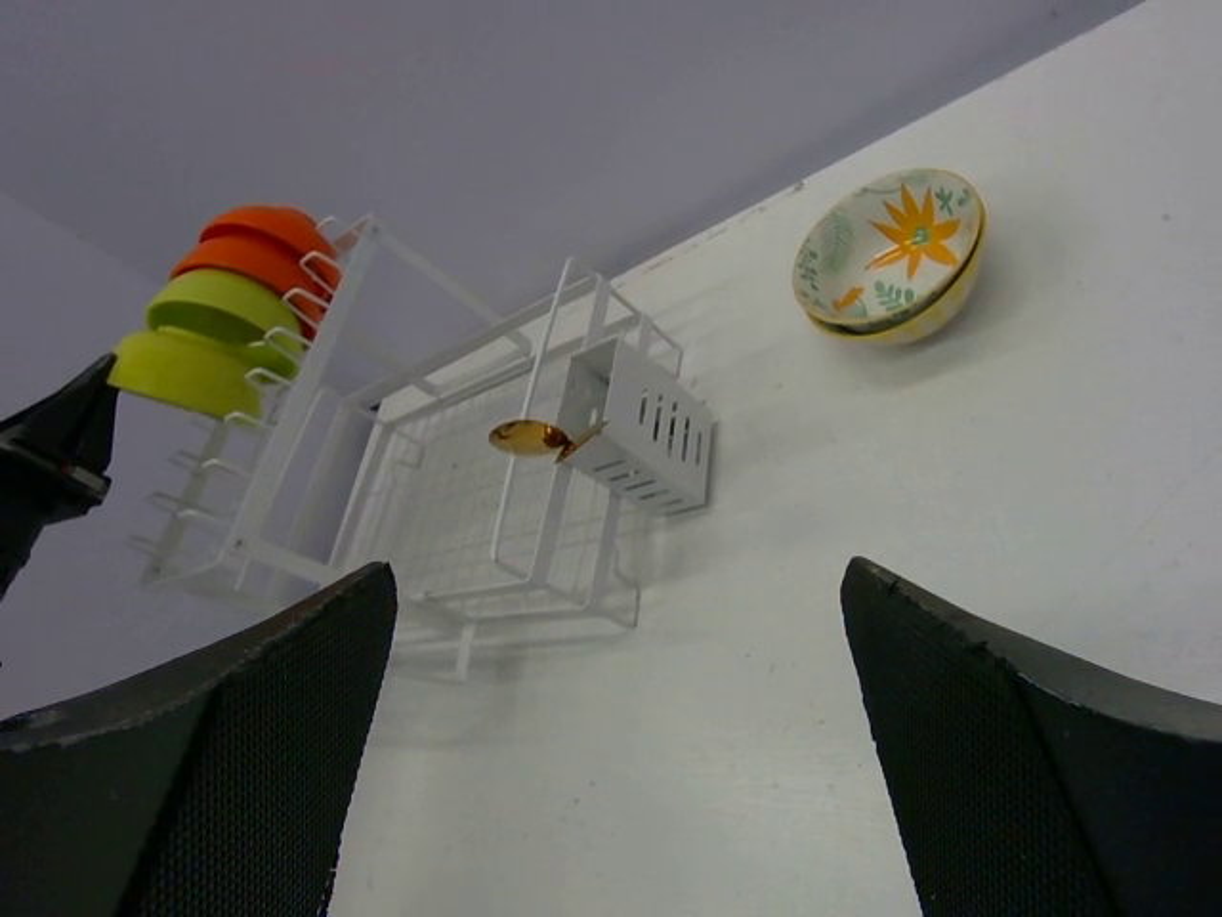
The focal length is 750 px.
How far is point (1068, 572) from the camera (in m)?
0.374
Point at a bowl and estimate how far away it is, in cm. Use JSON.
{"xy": [193, 373], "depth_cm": 51.5}
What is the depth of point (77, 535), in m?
0.783
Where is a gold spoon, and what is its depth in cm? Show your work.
Pixel: (524, 438)
Edges: (489, 437), (586, 442)
Size in the image = √((586 − 489)² + (442 − 437)²) = 97 px
True size ≈ 5.7 cm
Depth = focal length × true size ÷ size in the image = 750 × 5.7 ÷ 97 = 44.1 cm
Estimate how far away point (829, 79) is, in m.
0.603
